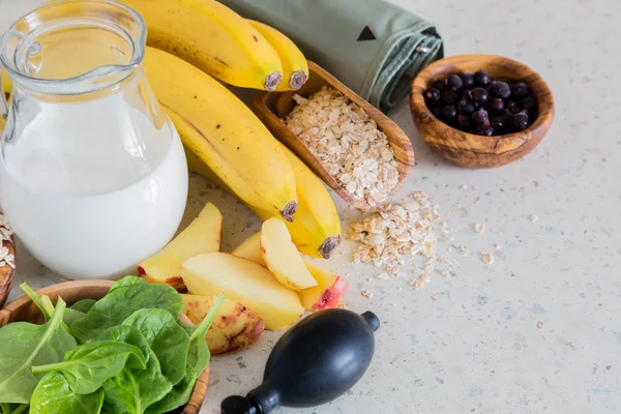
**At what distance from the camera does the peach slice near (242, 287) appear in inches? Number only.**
28.8

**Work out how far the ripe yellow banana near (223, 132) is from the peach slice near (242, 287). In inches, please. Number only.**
4.4

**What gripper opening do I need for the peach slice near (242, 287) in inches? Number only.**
1.1

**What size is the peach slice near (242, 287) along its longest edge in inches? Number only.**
3.3

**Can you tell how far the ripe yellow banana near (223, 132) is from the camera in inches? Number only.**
30.4

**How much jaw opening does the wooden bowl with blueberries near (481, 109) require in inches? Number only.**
4.2

